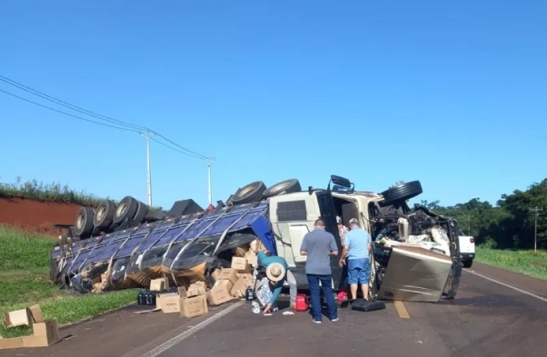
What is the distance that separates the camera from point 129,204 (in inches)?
808

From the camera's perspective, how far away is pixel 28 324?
8961mm

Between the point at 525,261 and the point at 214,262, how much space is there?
112ft

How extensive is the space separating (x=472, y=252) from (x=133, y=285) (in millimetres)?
16952

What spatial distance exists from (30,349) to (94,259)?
10101mm

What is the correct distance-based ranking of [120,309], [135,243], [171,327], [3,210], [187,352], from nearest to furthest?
[187,352] → [171,327] → [120,309] → [135,243] → [3,210]

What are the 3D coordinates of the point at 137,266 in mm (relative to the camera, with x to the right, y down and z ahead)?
(-3664, 2382, 15523)

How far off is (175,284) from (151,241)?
239 cm

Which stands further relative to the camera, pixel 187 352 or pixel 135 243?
pixel 135 243

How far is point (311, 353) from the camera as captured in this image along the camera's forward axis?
293 inches

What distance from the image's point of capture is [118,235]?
18.7 metres

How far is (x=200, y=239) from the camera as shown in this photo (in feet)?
49.3

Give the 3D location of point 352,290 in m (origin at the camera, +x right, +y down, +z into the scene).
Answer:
(1.59, 2.26, 11.59)

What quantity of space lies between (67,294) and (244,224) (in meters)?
6.41

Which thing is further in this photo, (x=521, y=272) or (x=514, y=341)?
(x=521, y=272)

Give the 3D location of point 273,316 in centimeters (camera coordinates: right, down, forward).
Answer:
(-1, 251, 1045)

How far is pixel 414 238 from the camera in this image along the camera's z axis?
12664 millimetres

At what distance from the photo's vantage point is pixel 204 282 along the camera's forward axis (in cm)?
1383

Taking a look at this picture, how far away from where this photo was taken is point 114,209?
2117cm

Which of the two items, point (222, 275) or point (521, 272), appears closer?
point (222, 275)

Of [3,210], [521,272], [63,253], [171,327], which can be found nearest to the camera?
[171,327]

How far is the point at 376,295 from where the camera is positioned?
40.0 ft

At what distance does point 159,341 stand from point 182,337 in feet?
1.26
